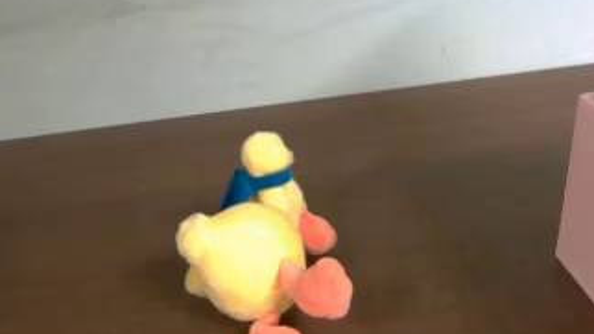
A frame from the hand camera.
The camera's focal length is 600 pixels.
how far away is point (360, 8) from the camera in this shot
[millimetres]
That's 596 mm.
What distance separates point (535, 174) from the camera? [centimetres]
46.6 cm or so.
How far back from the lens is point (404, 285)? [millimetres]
About 371 mm.
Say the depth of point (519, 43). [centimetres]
Looks like 62.1 cm.
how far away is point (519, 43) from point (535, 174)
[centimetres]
They're about 20.2 cm apart.
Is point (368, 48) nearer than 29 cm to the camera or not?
Nope.
